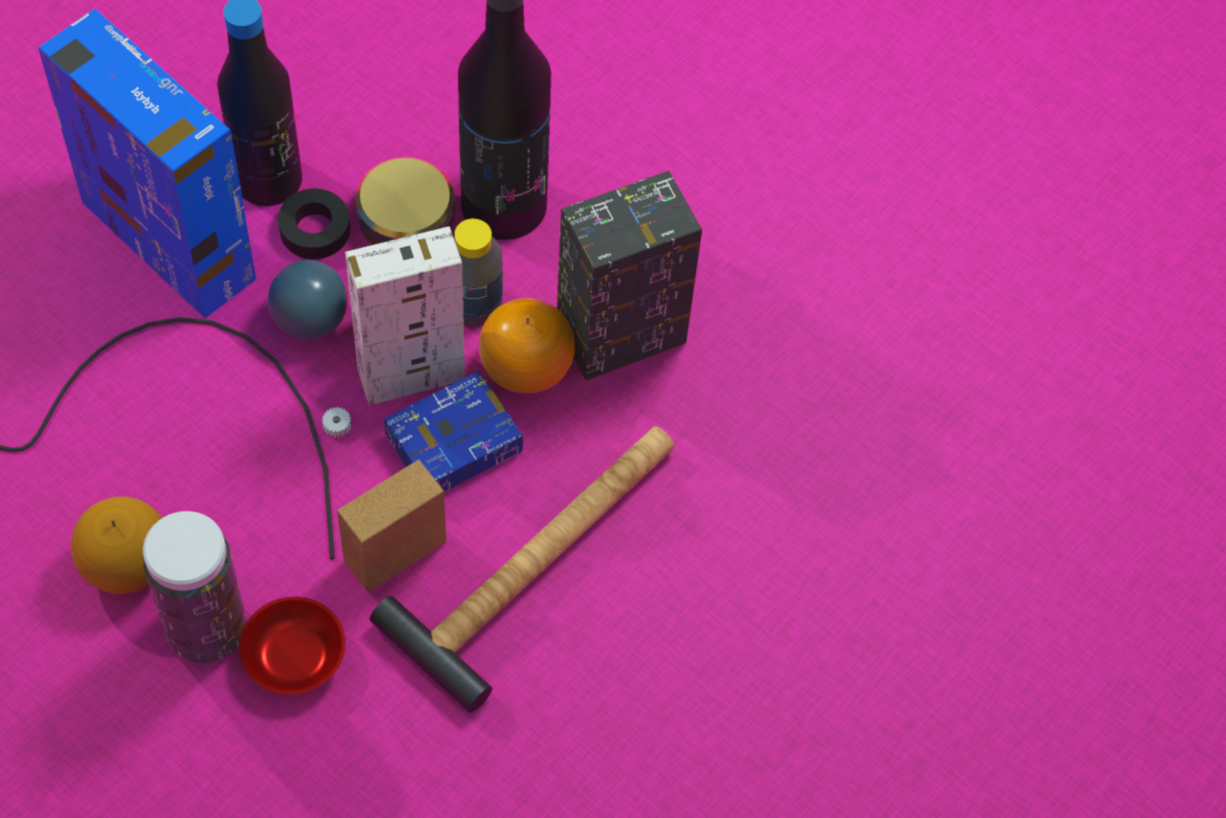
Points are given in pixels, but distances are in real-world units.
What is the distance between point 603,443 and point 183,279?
0.379 meters

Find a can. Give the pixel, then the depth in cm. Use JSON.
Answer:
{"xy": [403, 200], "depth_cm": 195.1}

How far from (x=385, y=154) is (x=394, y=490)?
0.394m

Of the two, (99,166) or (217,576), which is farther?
(99,166)

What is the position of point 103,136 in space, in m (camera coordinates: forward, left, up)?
(1.808, 0.406, 0.218)

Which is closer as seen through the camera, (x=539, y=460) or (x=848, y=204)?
(x=539, y=460)

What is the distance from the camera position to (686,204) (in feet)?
5.879

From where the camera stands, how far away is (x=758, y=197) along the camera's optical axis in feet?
6.600

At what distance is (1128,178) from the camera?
2040 millimetres

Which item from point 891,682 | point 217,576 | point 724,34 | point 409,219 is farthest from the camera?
point 724,34

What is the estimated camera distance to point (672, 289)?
72.59 inches

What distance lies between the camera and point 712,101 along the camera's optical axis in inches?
81.15

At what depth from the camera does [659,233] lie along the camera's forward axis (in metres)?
1.778

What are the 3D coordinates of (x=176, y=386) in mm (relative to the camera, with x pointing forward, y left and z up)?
(1893, 365, 19)

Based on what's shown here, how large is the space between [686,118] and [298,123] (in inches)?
13.74

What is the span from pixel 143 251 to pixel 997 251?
742mm

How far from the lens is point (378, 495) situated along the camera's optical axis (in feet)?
5.737

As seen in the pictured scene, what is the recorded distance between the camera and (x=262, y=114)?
1.869 metres

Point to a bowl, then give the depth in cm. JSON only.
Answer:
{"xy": [292, 645], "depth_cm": 178.1}
